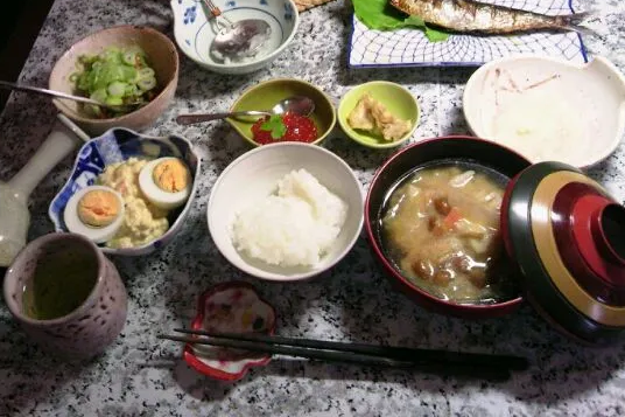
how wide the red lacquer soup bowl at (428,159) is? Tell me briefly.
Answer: Looks like 4.9 inches.
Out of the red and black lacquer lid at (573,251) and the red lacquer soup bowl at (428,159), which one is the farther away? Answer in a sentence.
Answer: The red lacquer soup bowl is further.
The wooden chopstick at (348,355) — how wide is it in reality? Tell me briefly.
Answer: Maybe 0.4 inches.
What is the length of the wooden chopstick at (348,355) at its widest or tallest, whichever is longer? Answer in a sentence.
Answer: I make the wooden chopstick at (348,355) about 8.9 inches.
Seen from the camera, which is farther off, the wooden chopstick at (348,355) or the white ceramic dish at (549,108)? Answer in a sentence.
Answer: The white ceramic dish is the farther one.
